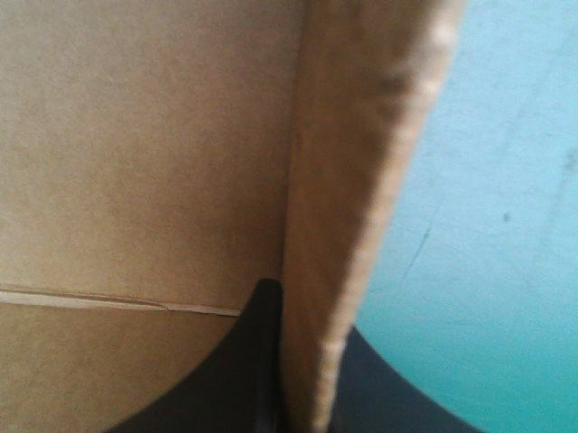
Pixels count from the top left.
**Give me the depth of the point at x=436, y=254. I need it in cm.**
about 21.0 cm

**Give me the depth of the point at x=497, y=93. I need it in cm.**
about 19.9 cm

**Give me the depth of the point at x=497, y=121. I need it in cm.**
about 20.1 cm

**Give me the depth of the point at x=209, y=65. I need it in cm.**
about 18.0 cm

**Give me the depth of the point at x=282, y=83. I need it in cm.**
about 18.2 cm

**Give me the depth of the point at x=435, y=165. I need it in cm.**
about 20.3 cm

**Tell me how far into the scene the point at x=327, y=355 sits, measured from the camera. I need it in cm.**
about 8.2 cm

